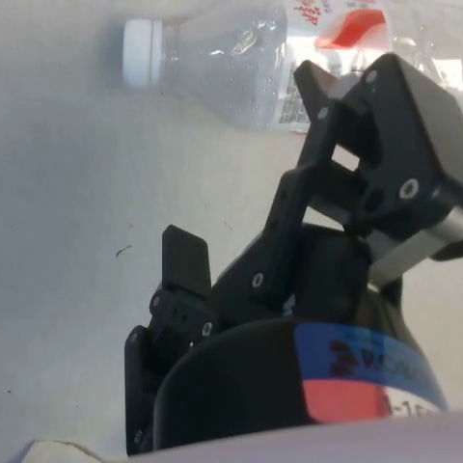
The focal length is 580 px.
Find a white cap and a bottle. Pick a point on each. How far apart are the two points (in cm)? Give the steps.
White cap: pixel (144, 33), depth ~ 27.9 cm
Bottle: pixel (231, 57), depth ~ 27.1 cm
Difference across the image ~ 4.3 cm
Depth difference = 27.9 - 27.1 = 0.8 cm
Distance = sqrt(difference across the image**2 + depth difference**2) = sqrt(4.3**2 + 0.8**2) = 4.4 cm
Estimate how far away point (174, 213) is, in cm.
40.3
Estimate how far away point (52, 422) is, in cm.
58.4
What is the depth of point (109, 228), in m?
0.411
